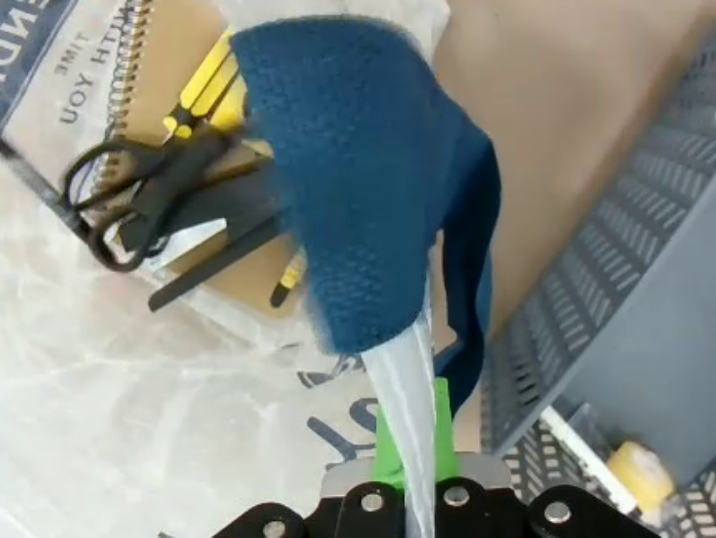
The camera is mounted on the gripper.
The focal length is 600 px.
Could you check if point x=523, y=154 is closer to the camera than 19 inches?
yes
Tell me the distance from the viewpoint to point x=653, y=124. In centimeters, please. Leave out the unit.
31.3
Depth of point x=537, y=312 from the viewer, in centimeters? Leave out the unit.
31.1
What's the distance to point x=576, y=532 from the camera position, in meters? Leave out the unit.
0.090
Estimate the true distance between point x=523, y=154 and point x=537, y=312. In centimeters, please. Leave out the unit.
9.0
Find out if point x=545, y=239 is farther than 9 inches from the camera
yes
